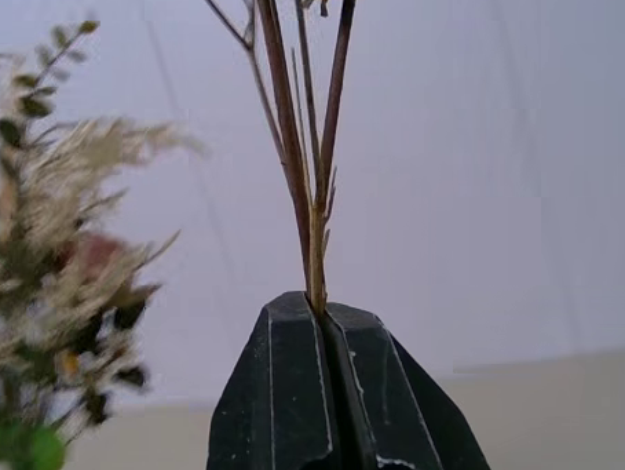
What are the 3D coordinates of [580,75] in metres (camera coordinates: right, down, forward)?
(0.258, -0.154, 0.552)

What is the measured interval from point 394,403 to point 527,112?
564 mm

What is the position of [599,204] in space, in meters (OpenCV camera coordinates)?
(0.287, -0.030, 0.566)

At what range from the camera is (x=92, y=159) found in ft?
0.77

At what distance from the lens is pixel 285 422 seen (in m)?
0.06

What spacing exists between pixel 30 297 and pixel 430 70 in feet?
1.57

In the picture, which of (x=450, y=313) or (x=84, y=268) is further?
(x=450, y=313)

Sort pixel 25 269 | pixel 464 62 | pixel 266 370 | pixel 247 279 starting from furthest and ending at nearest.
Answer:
pixel 247 279 → pixel 464 62 → pixel 25 269 → pixel 266 370

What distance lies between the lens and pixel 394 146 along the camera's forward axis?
2.023ft

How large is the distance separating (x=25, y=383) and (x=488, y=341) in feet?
1.69

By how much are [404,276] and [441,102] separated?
196 millimetres

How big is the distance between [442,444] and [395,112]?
0.57 meters

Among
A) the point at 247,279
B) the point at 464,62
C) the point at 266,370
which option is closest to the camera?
the point at 266,370

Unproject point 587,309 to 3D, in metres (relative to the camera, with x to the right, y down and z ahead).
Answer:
(0.287, 0.079, 0.586)

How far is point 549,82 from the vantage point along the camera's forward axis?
0.56m

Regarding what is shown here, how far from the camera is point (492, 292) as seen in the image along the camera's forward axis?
2.009 feet

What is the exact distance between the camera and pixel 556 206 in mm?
579

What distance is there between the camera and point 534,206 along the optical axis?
1.919 feet

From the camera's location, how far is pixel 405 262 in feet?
2.09

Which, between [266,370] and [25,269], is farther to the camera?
[25,269]

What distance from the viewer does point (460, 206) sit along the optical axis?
60.7 centimetres

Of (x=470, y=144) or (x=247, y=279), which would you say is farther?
(x=247, y=279)

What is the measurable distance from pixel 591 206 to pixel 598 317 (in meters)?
0.12
